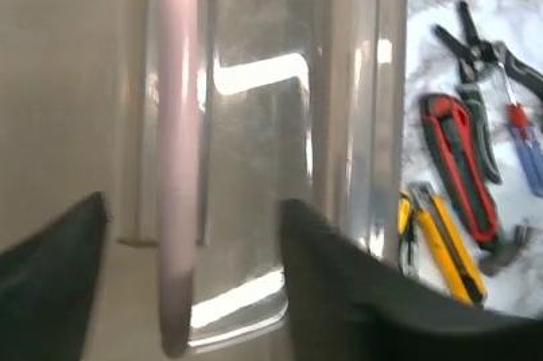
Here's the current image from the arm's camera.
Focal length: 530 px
The arm's lateral step to align the jaws with the yellow utility knife @ 461,275 is 22.8 cm to the right.
